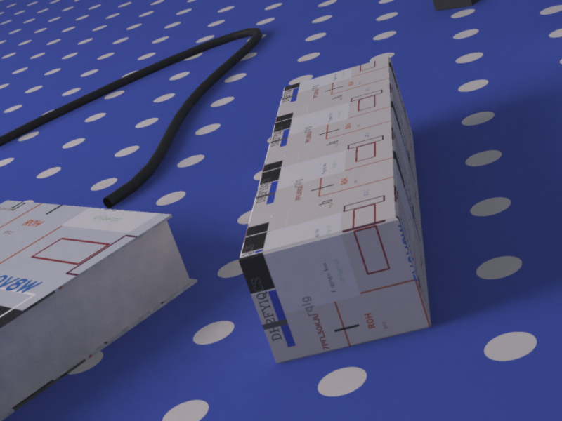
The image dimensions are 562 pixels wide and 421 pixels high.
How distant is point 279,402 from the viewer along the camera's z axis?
1.063 ft

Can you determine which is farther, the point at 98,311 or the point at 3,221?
the point at 3,221

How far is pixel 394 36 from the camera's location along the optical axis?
0.68 meters

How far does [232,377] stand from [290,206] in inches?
2.29

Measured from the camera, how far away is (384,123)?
1.326 ft

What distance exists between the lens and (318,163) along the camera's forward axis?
388 millimetres

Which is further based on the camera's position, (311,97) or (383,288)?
(311,97)

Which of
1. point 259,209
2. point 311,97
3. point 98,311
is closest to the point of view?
point 259,209

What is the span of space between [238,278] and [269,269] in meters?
0.09

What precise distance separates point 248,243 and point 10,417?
0.10 meters

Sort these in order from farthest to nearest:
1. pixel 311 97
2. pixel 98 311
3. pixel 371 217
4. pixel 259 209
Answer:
1. pixel 311 97
2. pixel 98 311
3. pixel 259 209
4. pixel 371 217

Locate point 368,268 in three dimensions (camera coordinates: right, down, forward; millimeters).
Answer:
(26, 17, 329)

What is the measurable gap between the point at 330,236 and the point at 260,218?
0.122ft

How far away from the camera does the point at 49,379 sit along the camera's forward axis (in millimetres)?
384

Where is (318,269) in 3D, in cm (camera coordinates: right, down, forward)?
(1.1, 1.8, 33.1)

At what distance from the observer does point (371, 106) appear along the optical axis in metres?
0.43

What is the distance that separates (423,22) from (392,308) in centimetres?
38.7

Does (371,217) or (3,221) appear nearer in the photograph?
(371,217)

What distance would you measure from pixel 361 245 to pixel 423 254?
0.189 feet

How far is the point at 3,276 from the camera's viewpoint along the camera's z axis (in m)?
0.41

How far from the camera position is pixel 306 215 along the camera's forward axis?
0.35 m

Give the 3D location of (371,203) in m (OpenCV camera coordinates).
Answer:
(0.028, -0.002, 0.338)

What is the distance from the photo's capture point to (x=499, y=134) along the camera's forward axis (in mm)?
467
